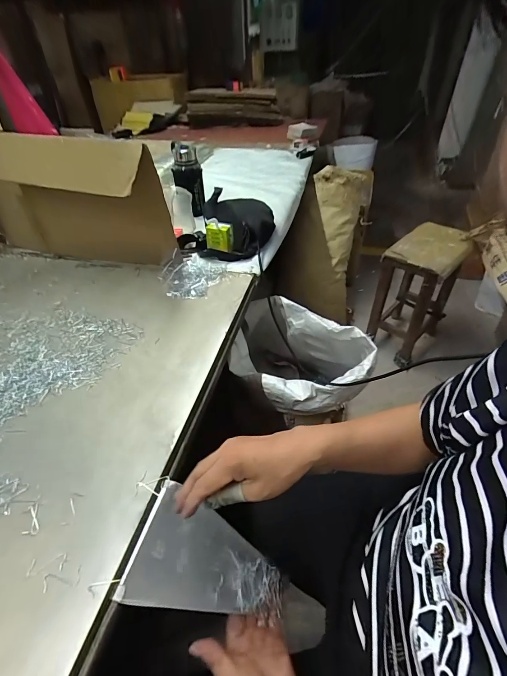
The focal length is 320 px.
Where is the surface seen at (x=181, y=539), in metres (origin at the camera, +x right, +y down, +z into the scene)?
(-0.084, 0.234, 0.377)

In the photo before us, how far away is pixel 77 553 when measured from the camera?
33.1 cm

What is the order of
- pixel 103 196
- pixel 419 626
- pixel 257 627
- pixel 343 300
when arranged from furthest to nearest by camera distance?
1. pixel 343 300
2. pixel 103 196
3. pixel 257 627
4. pixel 419 626

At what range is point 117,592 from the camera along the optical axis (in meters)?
0.314

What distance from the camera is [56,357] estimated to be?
1.784ft

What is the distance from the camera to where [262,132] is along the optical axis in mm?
2294

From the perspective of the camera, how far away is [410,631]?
0.237 meters

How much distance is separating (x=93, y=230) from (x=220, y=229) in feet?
0.915

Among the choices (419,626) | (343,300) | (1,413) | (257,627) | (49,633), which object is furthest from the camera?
(343,300)

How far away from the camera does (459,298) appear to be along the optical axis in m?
2.049

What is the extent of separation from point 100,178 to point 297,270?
1233 mm

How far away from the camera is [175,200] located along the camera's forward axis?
0.817m

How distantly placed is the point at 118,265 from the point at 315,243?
1.179 m

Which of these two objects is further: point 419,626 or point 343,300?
point 343,300

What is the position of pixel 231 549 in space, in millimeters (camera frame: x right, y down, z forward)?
(-27, 263, 402)

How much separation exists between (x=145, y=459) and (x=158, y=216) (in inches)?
19.20

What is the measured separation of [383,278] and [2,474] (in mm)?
1380

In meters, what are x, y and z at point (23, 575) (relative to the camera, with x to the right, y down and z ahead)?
(-0.228, 0.235, 0.320)

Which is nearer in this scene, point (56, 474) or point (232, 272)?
point (56, 474)

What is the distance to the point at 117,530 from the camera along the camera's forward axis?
1.132 ft

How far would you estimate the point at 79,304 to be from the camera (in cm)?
65.0

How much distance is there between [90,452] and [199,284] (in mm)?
380

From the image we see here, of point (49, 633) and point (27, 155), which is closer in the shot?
point (49, 633)
